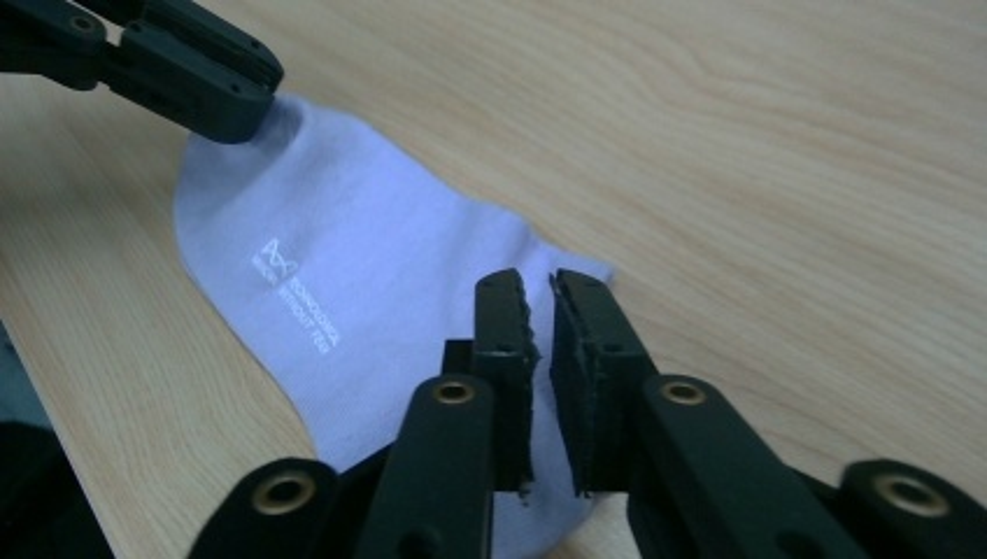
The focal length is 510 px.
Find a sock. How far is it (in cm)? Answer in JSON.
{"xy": [341, 250], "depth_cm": 16.9}
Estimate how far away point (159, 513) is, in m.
0.132
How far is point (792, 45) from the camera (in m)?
0.205
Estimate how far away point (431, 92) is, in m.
0.212
